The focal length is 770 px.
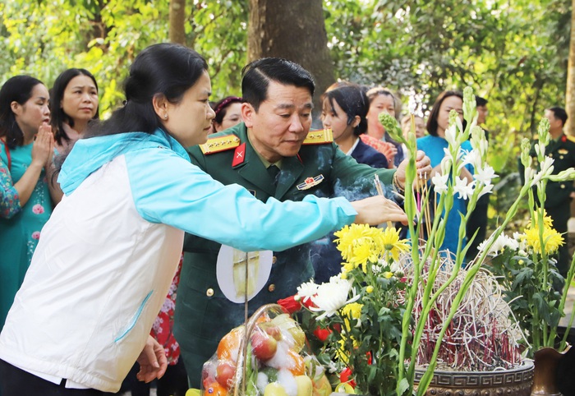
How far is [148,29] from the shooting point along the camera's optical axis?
9016 mm

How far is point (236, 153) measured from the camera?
2877mm

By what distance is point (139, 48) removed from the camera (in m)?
9.16

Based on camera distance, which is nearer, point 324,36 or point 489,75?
point 324,36

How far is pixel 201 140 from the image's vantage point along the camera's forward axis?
216 centimetres

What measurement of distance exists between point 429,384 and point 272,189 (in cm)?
126

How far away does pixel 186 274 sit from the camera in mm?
2861

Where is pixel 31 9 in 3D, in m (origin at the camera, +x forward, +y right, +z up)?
(9.46, -3.13, 2.31)

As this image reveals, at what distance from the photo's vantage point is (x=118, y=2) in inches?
349

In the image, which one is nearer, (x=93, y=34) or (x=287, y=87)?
(x=287, y=87)

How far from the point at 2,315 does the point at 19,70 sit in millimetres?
9140

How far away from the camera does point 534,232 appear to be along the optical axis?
2344 mm

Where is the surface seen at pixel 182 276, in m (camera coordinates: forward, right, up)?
(2.90, -0.39, -0.29)

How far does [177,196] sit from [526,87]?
1038cm

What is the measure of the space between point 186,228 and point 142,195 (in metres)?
0.14

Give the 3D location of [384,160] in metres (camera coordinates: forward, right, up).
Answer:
(3.90, 0.49, 0.19)

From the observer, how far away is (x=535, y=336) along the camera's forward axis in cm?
224

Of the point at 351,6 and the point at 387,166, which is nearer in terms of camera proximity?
the point at 387,166

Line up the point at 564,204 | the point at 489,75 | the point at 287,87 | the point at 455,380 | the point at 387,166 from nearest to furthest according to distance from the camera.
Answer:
the point at 455,380 < the point at 287,87 < the point at 387,166 < the point at 564,204 < the point at 489,75

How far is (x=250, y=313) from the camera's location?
282 cm

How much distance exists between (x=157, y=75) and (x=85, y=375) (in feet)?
2.59

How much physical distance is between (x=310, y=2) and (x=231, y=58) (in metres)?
3.47

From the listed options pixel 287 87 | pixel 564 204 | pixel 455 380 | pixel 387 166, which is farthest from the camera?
pixel 564 204
